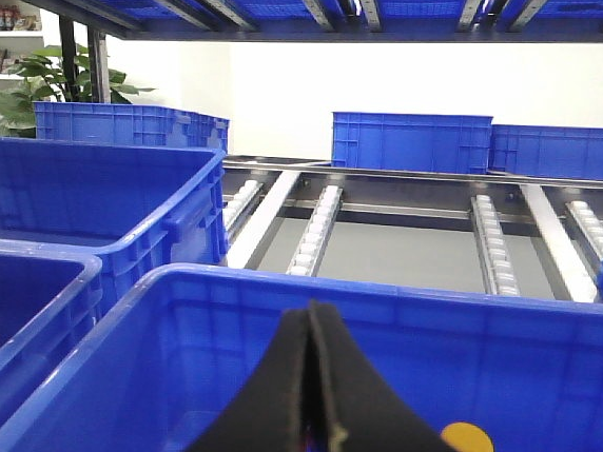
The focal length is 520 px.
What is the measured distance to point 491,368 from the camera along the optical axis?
435 millimetres

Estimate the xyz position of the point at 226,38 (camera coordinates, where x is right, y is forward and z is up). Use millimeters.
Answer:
(-303, 2062, 754)

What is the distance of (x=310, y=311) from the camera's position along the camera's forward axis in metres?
0.110

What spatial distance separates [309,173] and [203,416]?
2.218 ft

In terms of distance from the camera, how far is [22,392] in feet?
1.212

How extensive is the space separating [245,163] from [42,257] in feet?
2.329

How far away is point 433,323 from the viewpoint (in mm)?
426

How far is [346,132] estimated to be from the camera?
1457 millimetres

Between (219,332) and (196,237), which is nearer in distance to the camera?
(219,332)

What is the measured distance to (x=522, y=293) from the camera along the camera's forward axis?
0.758 m

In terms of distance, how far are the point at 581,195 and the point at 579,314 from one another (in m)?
0.706

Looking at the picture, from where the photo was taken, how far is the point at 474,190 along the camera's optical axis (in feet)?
3.467

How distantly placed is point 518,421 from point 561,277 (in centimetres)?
32.2

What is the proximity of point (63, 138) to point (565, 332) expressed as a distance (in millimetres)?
1587

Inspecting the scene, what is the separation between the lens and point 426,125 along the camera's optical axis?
4.623 feet

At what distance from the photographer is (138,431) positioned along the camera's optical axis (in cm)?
43.8

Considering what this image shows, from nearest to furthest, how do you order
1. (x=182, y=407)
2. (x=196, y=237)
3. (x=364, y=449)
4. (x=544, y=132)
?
(x=364, y=449) → (x=182, y=407) → (x=196, y=237) → (x=544, y=132)

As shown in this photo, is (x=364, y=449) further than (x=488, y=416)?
No

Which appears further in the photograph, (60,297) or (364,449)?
(60,297)

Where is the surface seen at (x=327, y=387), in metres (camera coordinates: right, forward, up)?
(0.004, 0.082, -0.025)

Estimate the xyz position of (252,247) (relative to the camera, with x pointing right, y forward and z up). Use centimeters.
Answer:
(-7.7, 81.5, -3.3)

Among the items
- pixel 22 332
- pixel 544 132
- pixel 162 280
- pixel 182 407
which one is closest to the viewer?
pixel 22 332

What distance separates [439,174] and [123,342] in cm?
83.5
